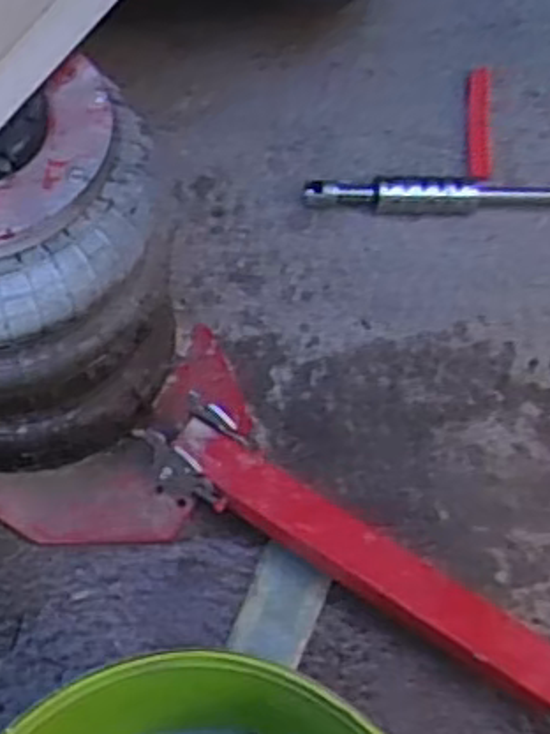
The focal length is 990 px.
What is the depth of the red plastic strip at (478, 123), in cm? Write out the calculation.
Endpoints: (477, 67), (480, 179)
True size ≈ 10.7 cm
Size in pixels = √((480 - 477)² + (179 - 67)²) = 112 px
Depth = focal length · true size / size in pixels = 990 · 10.7 / 112 = 94.6 cm
